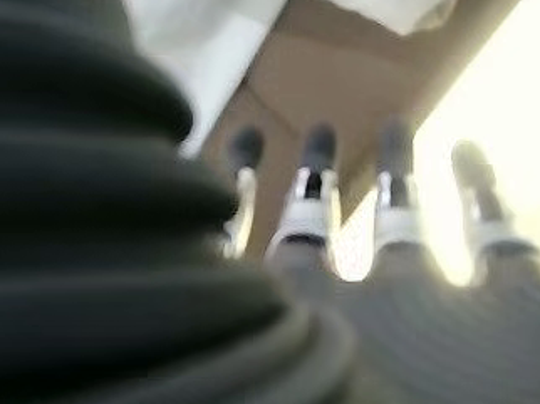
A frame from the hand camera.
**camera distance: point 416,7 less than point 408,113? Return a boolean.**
true

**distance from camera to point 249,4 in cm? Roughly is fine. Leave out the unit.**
44

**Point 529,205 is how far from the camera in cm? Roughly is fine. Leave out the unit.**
48

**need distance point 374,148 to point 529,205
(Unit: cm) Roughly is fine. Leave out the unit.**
18

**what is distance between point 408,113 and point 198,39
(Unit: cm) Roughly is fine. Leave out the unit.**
21

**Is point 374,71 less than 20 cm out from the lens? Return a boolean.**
false

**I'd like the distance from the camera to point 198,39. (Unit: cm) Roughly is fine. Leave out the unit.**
47

